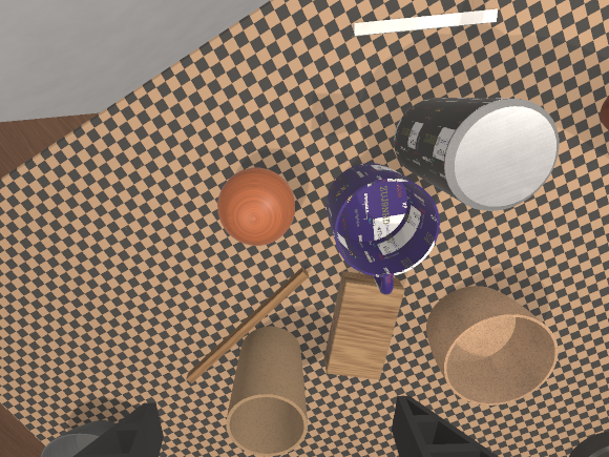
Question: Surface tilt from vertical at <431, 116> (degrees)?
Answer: 0 deg

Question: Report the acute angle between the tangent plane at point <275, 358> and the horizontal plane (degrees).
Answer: 89 deg

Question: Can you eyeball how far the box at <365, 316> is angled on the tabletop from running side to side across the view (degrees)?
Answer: 81 deg

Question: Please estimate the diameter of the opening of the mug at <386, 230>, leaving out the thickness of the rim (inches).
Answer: 3.0 inches

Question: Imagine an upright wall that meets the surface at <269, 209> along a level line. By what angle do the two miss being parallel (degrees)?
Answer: 65 deg

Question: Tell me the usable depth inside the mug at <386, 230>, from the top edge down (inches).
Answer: 2.8 inches

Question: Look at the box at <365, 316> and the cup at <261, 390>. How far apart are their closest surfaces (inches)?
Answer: 1.0 inches

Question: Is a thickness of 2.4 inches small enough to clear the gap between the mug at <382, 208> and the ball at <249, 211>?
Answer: nope

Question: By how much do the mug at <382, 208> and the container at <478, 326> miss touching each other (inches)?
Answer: 2.8 inches

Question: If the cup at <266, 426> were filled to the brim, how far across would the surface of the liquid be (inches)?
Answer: 2.5 inches

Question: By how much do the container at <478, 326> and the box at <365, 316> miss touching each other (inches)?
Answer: 1.5 inches

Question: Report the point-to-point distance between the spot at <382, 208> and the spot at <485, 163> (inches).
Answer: 5.3 inches

